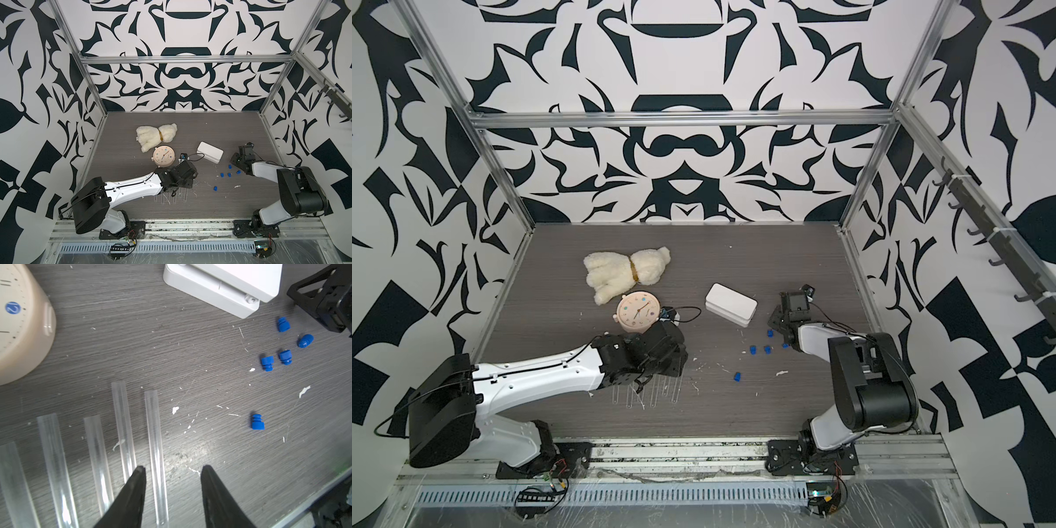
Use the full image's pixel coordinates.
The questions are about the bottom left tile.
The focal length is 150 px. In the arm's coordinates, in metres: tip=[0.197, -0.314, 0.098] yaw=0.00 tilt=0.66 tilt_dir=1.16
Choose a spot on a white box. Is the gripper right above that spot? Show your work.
White box: at (225, 287)
Spot straight below the gripper: (148, 446)
Gap right in the image ≈ 0.095 m
Gap up in the image ≈ 0.192 m
Image right, in the arm's axes = (cos(yaw), sin(yaw)) = (cos(0.00), sin(0.00)) = (1.000, 0.000)
Image up, in the arm's axes = (-sin(yaw), cos(yaw)) = (0.000, 1.000)
Move = gap right × image right + gap up × image up = 0.095 × (1.000, 0.000) + 0.192 × (0.000, 1.000) = (0.095, 0.192) m
Goal = tip + move = (0.197, -0.314) + (0.095, 0.192) = (0.292, -0.122) m
Distance to move = √(0.095² + 0.192²) = 0.214 m
Lined up (within 0.02 m)? 0.214 ≥ 0.02, so no
